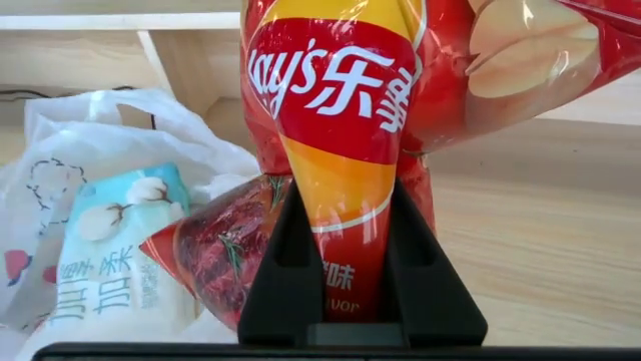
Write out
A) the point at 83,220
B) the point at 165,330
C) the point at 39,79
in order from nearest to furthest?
1. the point at 165,330
2. the point at 83,220
3. the point at 39,79

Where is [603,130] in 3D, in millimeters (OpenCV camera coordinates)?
(381, -66, 438)

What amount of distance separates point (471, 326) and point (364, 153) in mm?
41

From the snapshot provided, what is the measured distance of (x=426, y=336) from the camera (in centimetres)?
6.3

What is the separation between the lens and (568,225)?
1.118ft

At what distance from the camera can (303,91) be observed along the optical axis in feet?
0.249

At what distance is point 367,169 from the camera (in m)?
0.074

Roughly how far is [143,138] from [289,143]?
1.160ft

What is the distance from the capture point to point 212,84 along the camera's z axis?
57.1 centimetres

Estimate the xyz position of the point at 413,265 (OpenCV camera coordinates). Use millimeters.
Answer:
(23, 21, 80)

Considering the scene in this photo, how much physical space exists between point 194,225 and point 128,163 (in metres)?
0.296

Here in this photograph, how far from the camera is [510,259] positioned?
31.8 cm

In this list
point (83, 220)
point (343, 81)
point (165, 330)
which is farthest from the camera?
point (83, 220)

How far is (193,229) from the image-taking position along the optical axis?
0.419 ft

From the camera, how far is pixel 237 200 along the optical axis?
126 millimetres

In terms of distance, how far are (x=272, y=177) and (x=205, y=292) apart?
0.048m

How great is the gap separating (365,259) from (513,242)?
31.7 cm

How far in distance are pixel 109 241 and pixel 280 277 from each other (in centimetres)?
26.3

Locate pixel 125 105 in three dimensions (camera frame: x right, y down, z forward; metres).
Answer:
(-0.217, -0.083, 0.366)

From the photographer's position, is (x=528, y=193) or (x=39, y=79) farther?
(x=39, y=79)

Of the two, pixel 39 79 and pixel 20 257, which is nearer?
pixel 20 257

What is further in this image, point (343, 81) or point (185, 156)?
point (185, 156)

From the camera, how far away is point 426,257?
0.081 m
